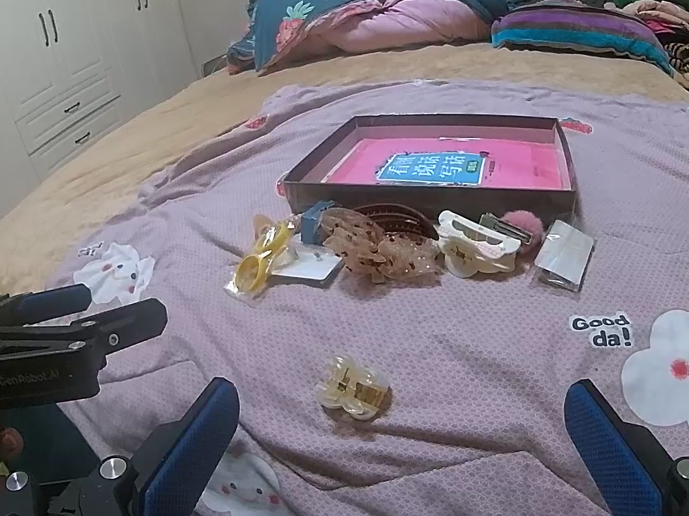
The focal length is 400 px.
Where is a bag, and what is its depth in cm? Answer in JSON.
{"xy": [255, 267], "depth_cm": 34.3}
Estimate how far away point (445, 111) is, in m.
0.642
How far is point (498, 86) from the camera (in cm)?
73.6
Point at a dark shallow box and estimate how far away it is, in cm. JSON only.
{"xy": [562, 200], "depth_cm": 34.4}
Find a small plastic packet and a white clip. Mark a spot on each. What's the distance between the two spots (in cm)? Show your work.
Small plastic packet: pixel (563, 251), depth ≈ 31.4 cm
White clip: pixel (474, 245), depth ≈ 31.3 cm
Difference in the image plane ≈ 7.7 cm
Depth difference = 31.4 − 31.3 = 0.1 cm
Distance = √(difference in the image plane² + depth difference²) = √(7.7² + 0.1²) = 7.7 cm
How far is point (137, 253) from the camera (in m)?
0.425
